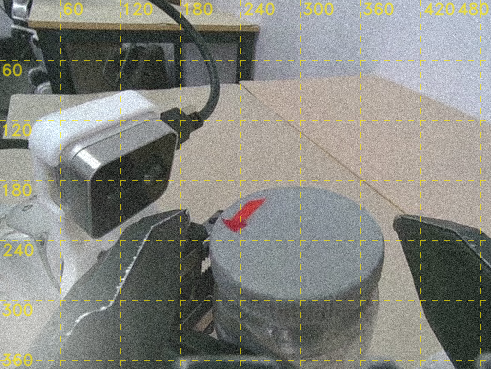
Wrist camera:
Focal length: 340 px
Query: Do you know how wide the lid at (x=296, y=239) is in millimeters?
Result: 41
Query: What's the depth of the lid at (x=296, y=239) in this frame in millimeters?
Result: 85
